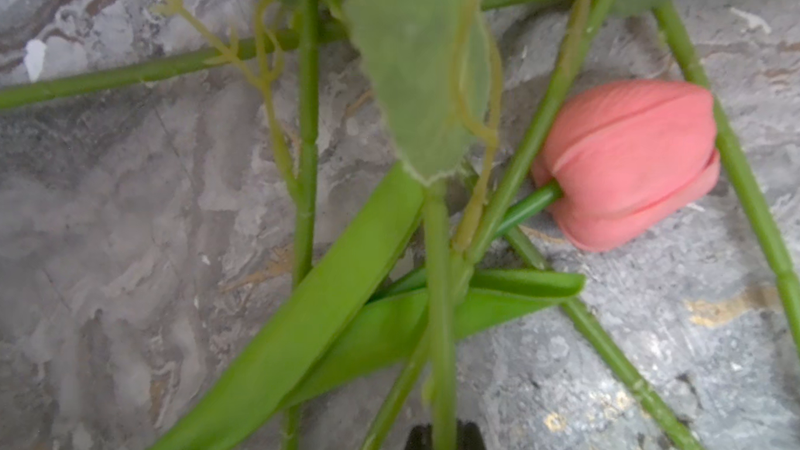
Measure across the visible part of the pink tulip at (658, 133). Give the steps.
Real size ≈ 3.7 cm
Edge pixels: (563, 192), (713, 100)
Size in the image = √((713 − 563)² + (192 − 100)²) = 176 px
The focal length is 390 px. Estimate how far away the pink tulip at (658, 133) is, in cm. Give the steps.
Depth = focal length × real size / size in the image = 390 × 3.7 / 176 = 8.2 cm
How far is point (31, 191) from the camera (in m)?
0.119
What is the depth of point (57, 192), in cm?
11.8
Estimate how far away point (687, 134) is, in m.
0.082
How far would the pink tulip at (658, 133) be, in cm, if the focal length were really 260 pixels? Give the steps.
Depth = focal length × real size / size in the image = 260 × 3.7 / 176 = 5.5 cm
